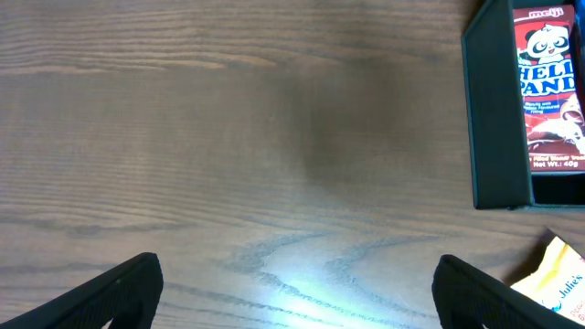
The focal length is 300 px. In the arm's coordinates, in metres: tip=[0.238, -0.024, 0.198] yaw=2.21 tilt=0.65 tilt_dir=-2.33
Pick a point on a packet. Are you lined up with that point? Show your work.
Packet: pixel (553, 286)
Going straight down, the gripper lands at: (320, 236)
Gap right in the picture ≈ 0.197 m
Gap up in the picture ≈ -0.037 m
Picture right, in the arm's axes = (cos(yaw), sin(yaw)) = (cos(2.21), sin(2.21)) = (-0.597, 0.803)
Picture up, in the arm's axes = (-sin(yaw), cos(yaw)) = (-0.803, -0.597)
Move = gap right * picture right + gap up * picture up = 0.197 * (-0.597, 0.803) + (-0.037) * (-0.803, -0.597) = (-0.088, 0.180) m
New position = tip + move = (0.238, -0.024) + (-0.088, 0.180) = (0.150, 0.156) m
Length of the move = sqrt((-0.088)^2 + 0.180^2) = 0.200 m
Lined up (within 0.02 m)? 0.200 >= 0.02, so no
